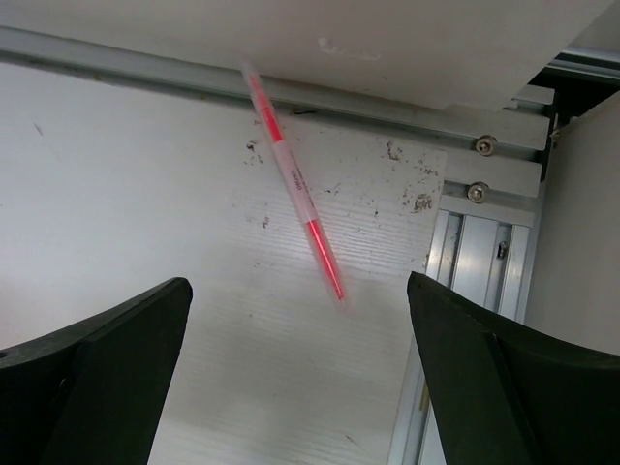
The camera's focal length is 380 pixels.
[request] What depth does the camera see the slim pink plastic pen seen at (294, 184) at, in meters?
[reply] Estimated at 0.218 m.
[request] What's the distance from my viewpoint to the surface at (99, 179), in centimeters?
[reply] It's about 22.5 cm away.
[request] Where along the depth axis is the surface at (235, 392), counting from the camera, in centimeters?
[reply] The surface at (235, 392) sits about 21.2 cm away.
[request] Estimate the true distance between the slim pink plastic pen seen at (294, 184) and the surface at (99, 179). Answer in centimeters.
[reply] About 11.6 cm apart.
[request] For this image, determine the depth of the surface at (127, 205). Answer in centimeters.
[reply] It's 22.3 cm away.
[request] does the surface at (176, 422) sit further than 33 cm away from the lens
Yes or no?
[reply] no
